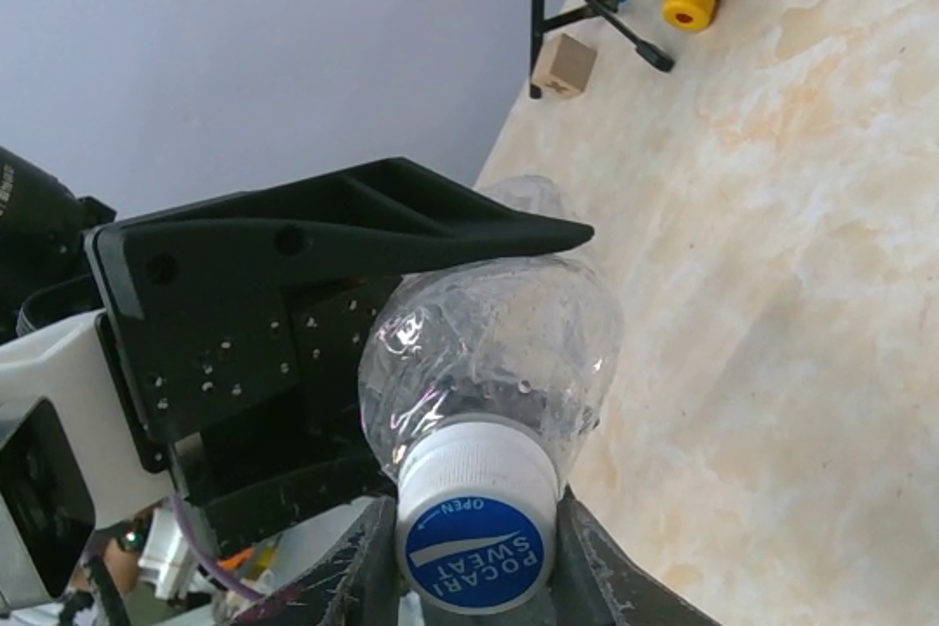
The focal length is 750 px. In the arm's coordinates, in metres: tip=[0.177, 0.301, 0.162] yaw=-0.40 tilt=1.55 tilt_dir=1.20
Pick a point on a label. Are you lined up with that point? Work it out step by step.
Label: at (473, 545)
Going straight down, the gripper lands at: (483, 515)
Offset right in the image: about 0.010 m
Offset up in the image: about -0.013 m
Image right, in the arm's axes = (cos(yaw), sin(yaw)) = (cos(-0.40), sin(-0.40)) = (0.921, -0.389)
Image up, in the arm's axes = (-sin(yaw), cos(yaw)) = (0.389, 0.921)
Move = offset right * image right + offset up * image up = 0.010 * (0.921, -0.389) + (-0.013) * (0.389, 0.921) = (0.004, -0.016) m
New position = tip + move = (0.177, 0.301) + (0.004, -0.016) = (0.181, 0.285) m
Distance to move = sqrt(0.004^2 + (-0.016)^2) = 0.016 m
Lined up (within 0.02 m)? 0.016 < 0.02, so yes
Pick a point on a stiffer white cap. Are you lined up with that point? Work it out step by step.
Stiffer white cap: at (479, 477)
Going straight down, the gripper lands at: (483, 515)
Offset right in the image: about 0.017 m
Offset up in the image: about -0.004 m
Image right, in the arm's axes = (cos(yaw), sin(yaw)) = (cos(-0.40), sin(-0.40)) = (0.921, -0.389)
Image up, in the arm's axes = (-sin(yaw), cos(yaw)) = (0.389, 0.921)
Move = offset right * image right + offset up * image up = 0.017 * (0.921, -0.389) + (-0.004) * (0.389, 0.921) = (0.014, -0.010) m
New position = tip + move = (0.177, 0.301) + (0.014, -0.010) = (0.191, 0.291) m
Distance to move = sqrt(0.014^2 + (-0.010)^2) = 0.017 m
Lined up (within 0.02 m)? 0.017 < 0.02, so yes
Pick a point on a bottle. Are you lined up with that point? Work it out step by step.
Bottle: at (494, 338)
Going straight down, the gripper lands at: (483, 515)
Offset right in the image: about 0.006 m
Offset up in the image: about 0.043 m
Image right, in the arm's axes = (cos(yaw), sin(yaw)) = (cos(-0.40), sin(-0.40)) = (0.921, -0.389)
Image up, in the arm's axes = (-sin(yaw), cos(yaw)) = (0.389, 0.921)
Move = offset right * image right + offset up * image up = 0.006 * (0.921, -0.389) + 0.043 * (0.389, 0.921) = (0.022, 0.037) m
New position = tip + move = (0.177, 0.301) + (0.022, 0.037) = (0.199, 0.338) m
Distance to move = sqrt(0.022^2 + 0.037^2) = 0.043 m
Lined up (within 0.02 m)? 0.043 >= 0.02, so no
